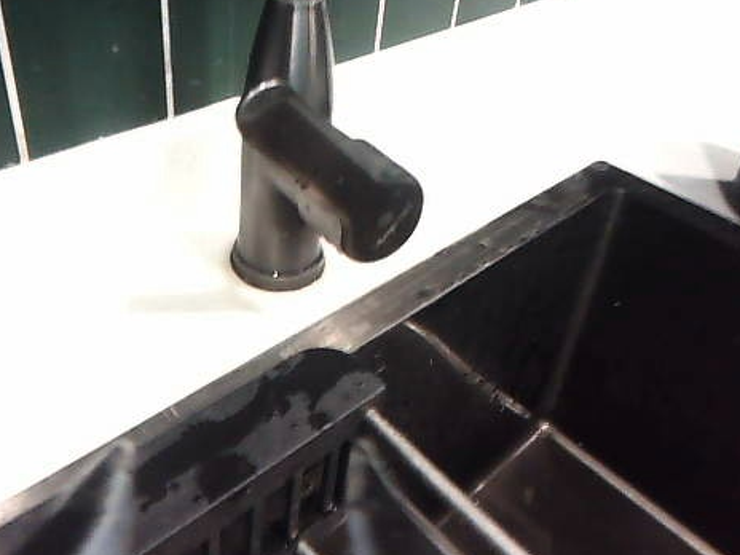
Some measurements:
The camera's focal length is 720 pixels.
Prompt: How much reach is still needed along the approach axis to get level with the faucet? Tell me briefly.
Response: I'd say 15.6 centimeters.

